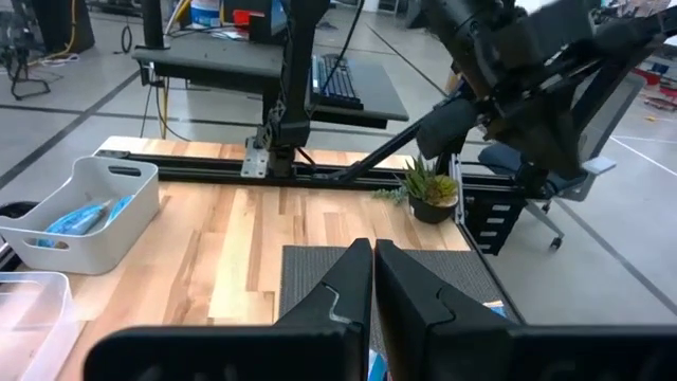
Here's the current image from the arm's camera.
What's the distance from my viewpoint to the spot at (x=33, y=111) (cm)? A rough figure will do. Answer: 257 centimetres
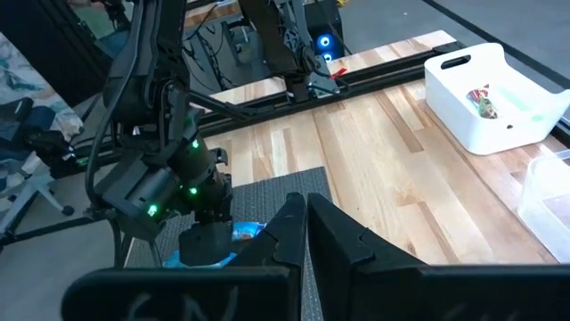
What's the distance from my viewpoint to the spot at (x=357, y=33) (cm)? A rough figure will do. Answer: 272 centimetres
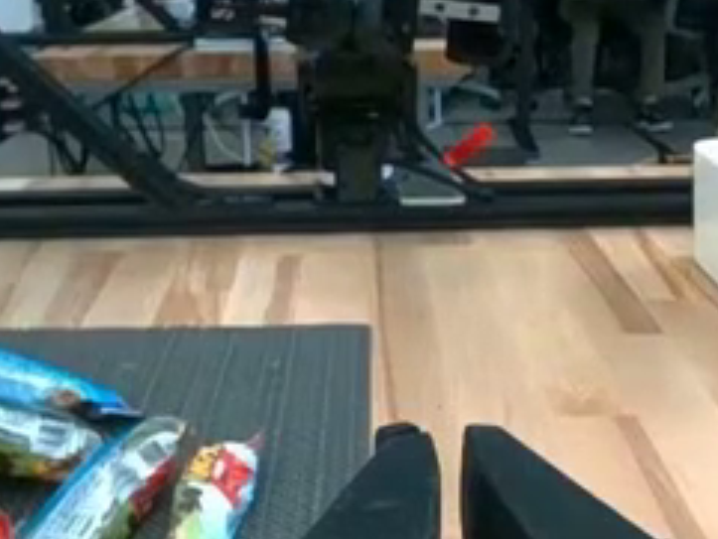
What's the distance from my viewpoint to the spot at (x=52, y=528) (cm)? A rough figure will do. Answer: 35 centimetres
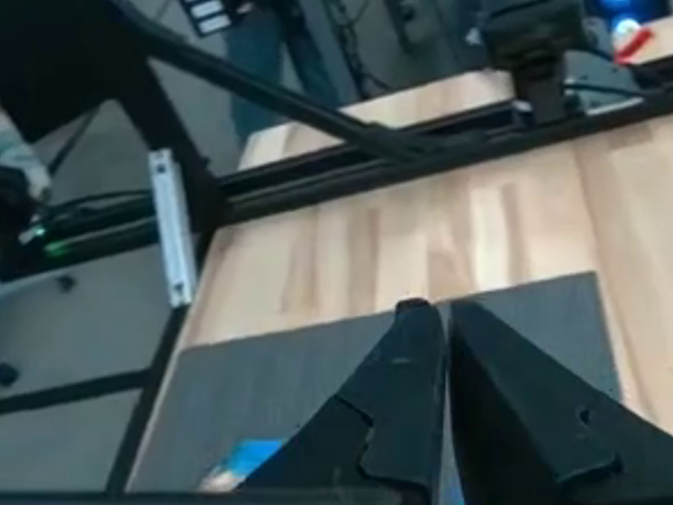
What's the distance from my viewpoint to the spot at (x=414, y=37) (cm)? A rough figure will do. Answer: 278 centimetres
